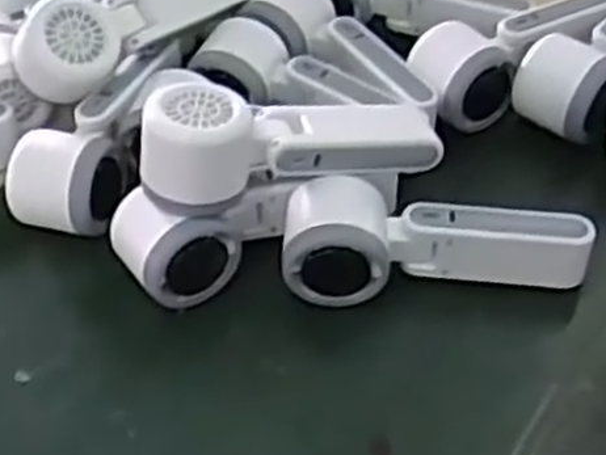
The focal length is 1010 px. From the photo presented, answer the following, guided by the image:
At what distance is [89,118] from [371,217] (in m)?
0.193

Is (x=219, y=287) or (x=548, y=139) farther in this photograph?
(x=548, y=139)

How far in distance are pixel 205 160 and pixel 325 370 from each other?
12.8 cm

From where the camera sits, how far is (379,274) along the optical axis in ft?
1.810

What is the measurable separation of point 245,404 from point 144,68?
9.68 inches

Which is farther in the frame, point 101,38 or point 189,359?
point 101,38

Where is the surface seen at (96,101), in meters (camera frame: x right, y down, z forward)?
(-0.129, -0.079, 0.634)

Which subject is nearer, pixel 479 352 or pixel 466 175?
pixel 479 352

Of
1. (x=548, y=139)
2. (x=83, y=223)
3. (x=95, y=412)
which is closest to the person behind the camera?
(x=95, y=412)

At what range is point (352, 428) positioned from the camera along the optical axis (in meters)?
0.514

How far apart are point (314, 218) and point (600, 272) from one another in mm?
167

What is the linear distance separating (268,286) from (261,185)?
0.191 ft

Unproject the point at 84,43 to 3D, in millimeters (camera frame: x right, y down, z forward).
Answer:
(-133, -112, 614)

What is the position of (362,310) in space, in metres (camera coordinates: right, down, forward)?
(0.033, 0.046, 0.567)

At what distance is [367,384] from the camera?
0.535m

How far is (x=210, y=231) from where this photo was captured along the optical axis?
0.554 meters

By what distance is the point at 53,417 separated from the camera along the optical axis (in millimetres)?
531

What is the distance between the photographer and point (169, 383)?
54.0 cm

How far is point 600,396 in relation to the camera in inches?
20.46

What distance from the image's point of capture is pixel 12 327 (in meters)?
0.574

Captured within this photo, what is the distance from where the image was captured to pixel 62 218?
1.927 ft

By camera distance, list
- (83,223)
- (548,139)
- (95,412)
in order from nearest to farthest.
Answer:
(95,412)
(83,223)
(548,139)

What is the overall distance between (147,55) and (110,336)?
0.641 feet
